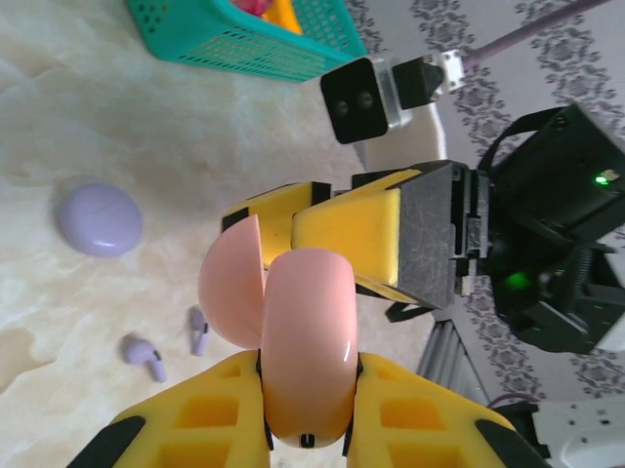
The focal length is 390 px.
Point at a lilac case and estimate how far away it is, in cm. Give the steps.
Pixel: (98, 219)
Edge pixels: (71, 192), (129, 250)
Span in the image = √((129 - 71)² + (250 - 192)²) = 82 px
Real span ≈ 4.8 cm
Distance from the camera = focal length · real span / span in the image = 390 · 4.8 / 82 = 22.8 cm
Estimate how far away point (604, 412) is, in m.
0.38
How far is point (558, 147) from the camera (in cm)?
20.3
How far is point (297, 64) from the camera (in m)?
0.47
